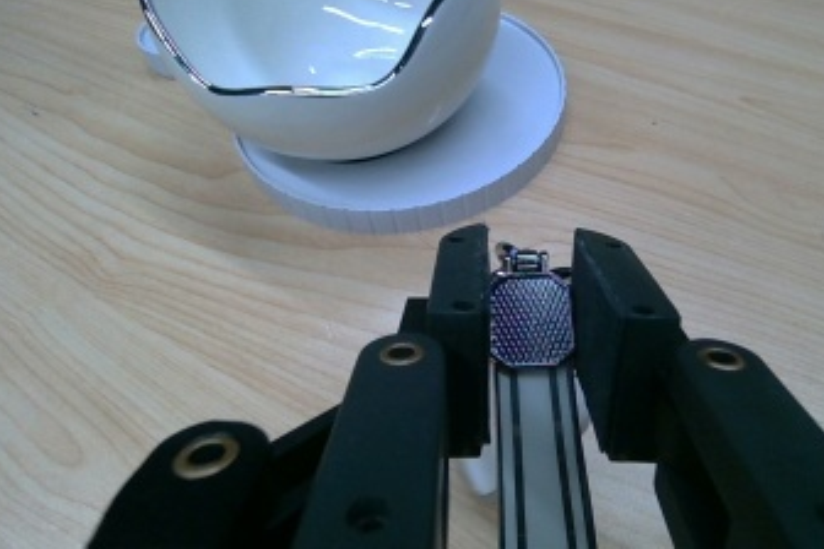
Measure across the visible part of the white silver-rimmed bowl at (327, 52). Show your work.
Actual size ≈ 11.4 cm
Edges: (167, 60), (484, 60)
Size in the image = 484 − 167 = 317 px
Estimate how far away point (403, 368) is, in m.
0.069
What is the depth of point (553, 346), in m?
0.097
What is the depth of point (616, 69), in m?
0.297
